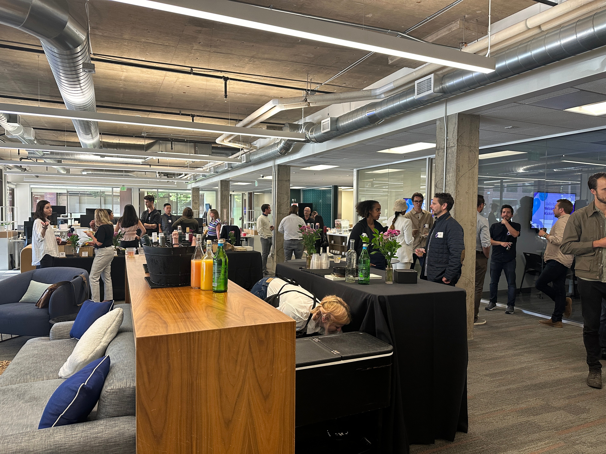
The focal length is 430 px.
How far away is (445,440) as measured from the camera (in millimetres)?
2740

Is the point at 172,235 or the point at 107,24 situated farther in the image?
the point at 107,24

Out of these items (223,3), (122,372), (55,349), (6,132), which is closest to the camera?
(122,372)

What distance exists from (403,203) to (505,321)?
2166 millimetres

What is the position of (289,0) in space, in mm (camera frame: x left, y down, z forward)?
(136, -2206, 4145)

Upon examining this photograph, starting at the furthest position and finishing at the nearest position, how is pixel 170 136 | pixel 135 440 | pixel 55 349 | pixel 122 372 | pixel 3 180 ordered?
1. pixel 3 180
2. pixel 170 136
3. pixel 55 349
4. pixel 122 372
5. pixel 135 440

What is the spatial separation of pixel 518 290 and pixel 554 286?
1072 millimetres

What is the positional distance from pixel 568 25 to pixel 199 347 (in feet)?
11.4

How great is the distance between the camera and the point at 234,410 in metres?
1.58

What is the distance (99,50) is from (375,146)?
16.1 feet

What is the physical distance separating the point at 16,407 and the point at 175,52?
4.62 metres

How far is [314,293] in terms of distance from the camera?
335 centimetres

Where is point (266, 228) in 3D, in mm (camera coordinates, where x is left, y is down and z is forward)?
(872, 24, 10148)

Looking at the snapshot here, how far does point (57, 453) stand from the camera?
1.60m

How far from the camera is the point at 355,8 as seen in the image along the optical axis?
4266 mm

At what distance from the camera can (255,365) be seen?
1.61 metres

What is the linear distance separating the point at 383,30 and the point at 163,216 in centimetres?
776

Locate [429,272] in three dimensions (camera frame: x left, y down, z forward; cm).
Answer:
(-135, 49, 457)

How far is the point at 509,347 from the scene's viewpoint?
4691 mm

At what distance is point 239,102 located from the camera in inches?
312

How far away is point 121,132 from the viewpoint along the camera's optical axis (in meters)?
11.2

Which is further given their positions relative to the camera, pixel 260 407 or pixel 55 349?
pixel 55 349

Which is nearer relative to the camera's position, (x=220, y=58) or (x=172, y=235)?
(x=172, y=235)
